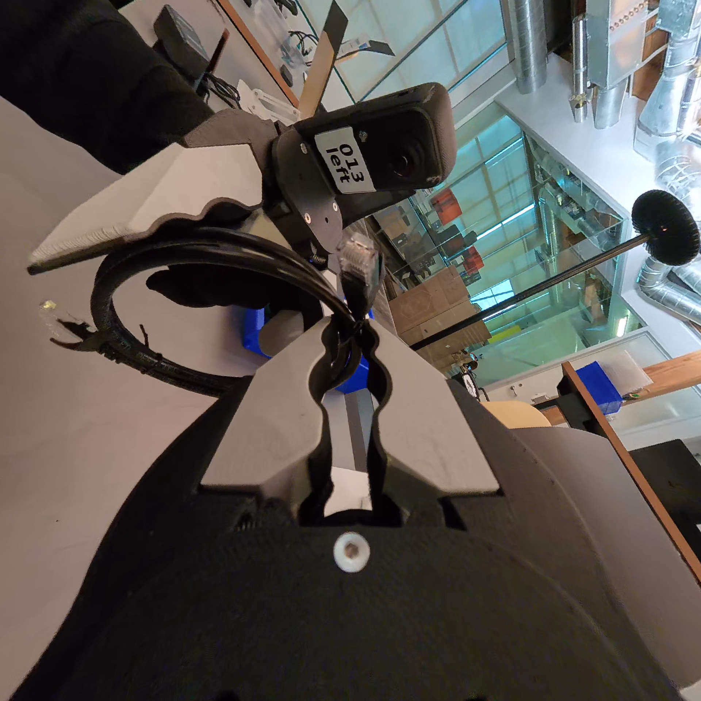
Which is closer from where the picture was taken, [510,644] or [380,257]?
[510,644]

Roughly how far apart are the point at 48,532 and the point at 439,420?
11.34 inches

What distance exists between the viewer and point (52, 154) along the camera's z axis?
32.7 cm

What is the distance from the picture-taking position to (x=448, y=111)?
0.14 m

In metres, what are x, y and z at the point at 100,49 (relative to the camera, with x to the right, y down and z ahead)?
(-0.142, -0.171, 0.167)

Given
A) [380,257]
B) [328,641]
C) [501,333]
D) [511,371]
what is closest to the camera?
[328,641]

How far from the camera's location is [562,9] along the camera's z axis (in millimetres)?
3479

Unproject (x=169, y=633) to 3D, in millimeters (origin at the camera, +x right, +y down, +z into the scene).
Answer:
(-25, 39, 41)

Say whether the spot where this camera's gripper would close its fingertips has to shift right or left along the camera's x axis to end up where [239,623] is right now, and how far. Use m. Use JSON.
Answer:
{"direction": "left", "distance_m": 0.016}

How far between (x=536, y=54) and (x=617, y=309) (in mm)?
3232

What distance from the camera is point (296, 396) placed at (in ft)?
0.29

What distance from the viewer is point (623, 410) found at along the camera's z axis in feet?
10.42

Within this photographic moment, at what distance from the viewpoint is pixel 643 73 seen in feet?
9.52

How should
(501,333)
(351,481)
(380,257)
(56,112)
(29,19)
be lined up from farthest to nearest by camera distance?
1. (501,333)
2. (351,481)
3. (56,112)
4. (29,19)
5. (380,257)

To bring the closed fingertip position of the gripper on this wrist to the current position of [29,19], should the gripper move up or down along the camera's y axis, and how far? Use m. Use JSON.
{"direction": "up", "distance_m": 0.156}

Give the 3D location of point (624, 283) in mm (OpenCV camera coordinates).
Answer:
(3119, -758, 3347)

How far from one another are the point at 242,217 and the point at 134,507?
14.3 centimetres

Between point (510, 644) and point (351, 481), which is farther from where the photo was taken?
point (351, 481)

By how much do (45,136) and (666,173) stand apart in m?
3.77

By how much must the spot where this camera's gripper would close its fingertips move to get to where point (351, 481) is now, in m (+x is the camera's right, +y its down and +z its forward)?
(0.002, 0.242, 0.359)

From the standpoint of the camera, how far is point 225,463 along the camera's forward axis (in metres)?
0.07

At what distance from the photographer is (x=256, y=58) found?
1275mm

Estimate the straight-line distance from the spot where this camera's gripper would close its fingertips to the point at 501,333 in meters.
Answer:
5.16

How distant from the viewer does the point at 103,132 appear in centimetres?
18.3

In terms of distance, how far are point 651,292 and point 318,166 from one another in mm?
4177

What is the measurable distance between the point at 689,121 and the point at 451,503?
374.0cm

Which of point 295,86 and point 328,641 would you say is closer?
point 328,641
